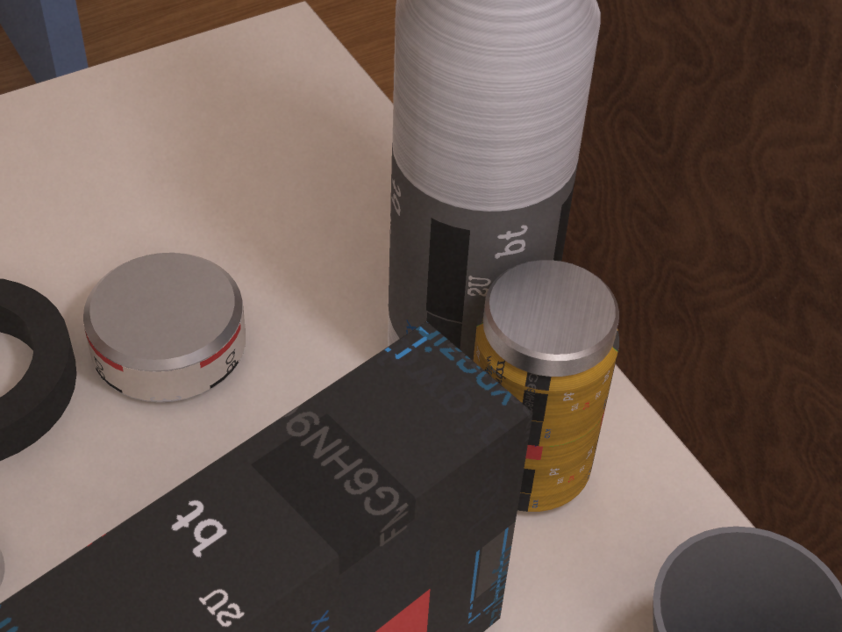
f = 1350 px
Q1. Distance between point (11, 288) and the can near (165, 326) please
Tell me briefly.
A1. approx 3.8 inches

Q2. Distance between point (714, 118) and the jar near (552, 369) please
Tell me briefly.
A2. approx 18.5 inches

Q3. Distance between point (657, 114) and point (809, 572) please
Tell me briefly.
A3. approx 21.7 inches

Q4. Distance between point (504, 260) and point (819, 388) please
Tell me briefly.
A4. approx 18.3 inches

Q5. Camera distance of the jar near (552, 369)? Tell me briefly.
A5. About 23.5 inches.

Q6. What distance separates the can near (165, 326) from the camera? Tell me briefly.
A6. Estimated at 28.1 inches.

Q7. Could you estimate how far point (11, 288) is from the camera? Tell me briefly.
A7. Maybe 29.2 inches.

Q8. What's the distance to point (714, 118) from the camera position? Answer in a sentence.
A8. It's roughly 39.5 inches from the lens.

